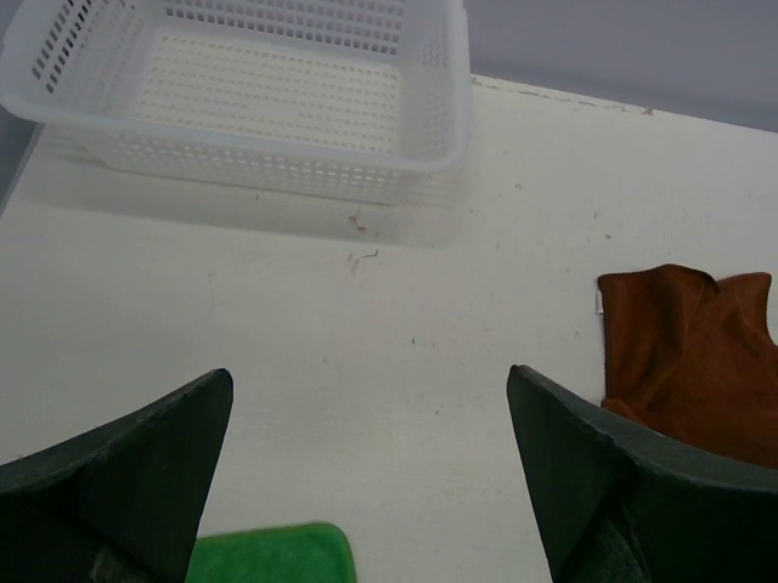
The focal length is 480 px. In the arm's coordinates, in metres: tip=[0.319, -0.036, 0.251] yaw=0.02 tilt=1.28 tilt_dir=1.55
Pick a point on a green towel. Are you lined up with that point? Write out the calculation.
Green towel: at (309, 553)
Going straight down, the gripper lands at: (333, 457)
Error right in the image ~ -0.014 m
Error up in the image ~ -0.065 m
Image right, in the arm's axes = (cos(yaw), sin(yaw)) = (cos(0.02), sin(0.02)) = (1.000, 0.020)
Image up, in the arm's axes = (-sin(yaw), cos(yaw)) = (-0.020, 1.000)
Move = error right * image right + error up * image up = -0.014 * (1.000, 0.020) + (-0.065) * (-0.020, 1.000) = (-0.013, -0.065) m
New position = tip + move = (0.319, -0.036) + (-0.013, -0.065) = (0.306, -0.101) m
Distance to move = sqrt((-0.013)**2 + (-0.065)**2) = 0.066 m
Lined up (within 0.02 m)? 0.066 >= 0.02, so no
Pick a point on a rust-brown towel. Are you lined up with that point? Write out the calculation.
Rust-brown towel: at (689, 349)
Going straight down, the gripper lands at: (333, 457)
Error right in the image ~ 0.334 m
Error up in the image ~ 0.103 m
Image right, in the arm's axes = (cos(yaw), sin(yaw)) = (cos(0.02), sin(0.02)) = (1.000, 0.020)
Image up, in the arm's axes = (-sin(yaw), cos(yaw)) = (-0.020, 1.000)
Move = error right * image right + error up * image up = 0.334 * (1.000, 0.020) + 0.103 * (-0.020, 1.000) = (0.332, 0.110) m
New position = tip + move = (0.319, -0.036) + (0.332, 0.110) = (0.651, 0.074) m
Distance to move = sqrt(0.332**2 + 0.110**2) = 0.350 m
Lined up (within 0.02 m)? 0.350 >= 0.02, so no
